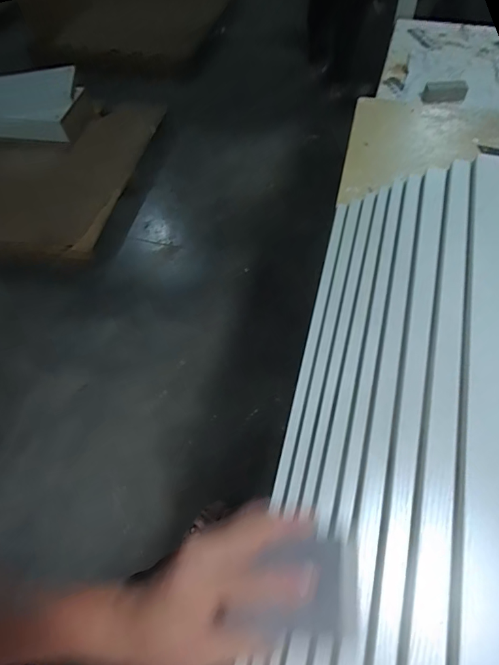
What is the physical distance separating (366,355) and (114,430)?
1.210 meters

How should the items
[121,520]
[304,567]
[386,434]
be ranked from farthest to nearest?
[121,520] → [386,434] → [304,567]

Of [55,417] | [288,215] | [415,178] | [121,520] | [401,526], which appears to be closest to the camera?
[401,526]

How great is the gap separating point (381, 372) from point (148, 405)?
117.2cm

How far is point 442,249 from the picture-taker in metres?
0.417

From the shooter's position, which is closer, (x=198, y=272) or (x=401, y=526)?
(x=401, y=526)

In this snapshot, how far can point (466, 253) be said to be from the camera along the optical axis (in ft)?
1.314

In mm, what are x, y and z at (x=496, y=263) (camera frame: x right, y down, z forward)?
(240, -67, 390)

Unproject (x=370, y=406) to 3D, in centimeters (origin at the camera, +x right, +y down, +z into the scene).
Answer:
(11.0, 6.7, 36.3)

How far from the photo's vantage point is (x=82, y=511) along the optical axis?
1303 mm

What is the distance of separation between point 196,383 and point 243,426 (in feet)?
0.779

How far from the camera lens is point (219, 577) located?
27.2cm

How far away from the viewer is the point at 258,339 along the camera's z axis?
1507 millimetres

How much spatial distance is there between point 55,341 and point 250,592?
1.512 m

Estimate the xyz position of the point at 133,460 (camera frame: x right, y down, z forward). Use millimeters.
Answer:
(-390, 429, 1351)

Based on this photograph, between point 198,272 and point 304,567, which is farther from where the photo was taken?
point 198,272

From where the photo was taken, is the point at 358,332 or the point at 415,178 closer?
the point at 358,332

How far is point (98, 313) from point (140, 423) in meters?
0.507

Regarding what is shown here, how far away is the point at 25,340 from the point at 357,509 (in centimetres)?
161.0

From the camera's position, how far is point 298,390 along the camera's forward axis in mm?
429

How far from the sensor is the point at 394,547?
0.943 ft

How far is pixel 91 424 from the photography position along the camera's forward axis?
4.701 feet

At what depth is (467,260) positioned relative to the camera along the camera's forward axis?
396 mm
